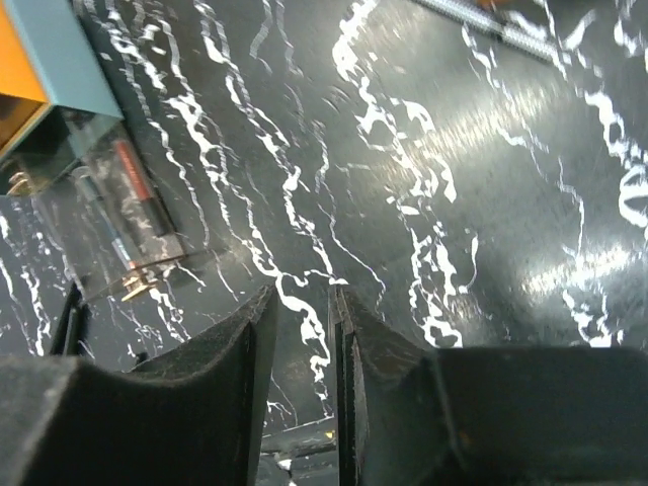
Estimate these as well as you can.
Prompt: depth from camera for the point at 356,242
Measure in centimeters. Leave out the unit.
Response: 32.2

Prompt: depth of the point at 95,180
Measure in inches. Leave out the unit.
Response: 16.7

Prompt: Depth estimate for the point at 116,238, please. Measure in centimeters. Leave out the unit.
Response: 42.2

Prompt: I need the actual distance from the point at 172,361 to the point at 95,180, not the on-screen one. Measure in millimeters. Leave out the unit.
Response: 421

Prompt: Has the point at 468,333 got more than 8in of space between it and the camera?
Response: Yes

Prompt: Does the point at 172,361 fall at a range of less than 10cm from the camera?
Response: Yes

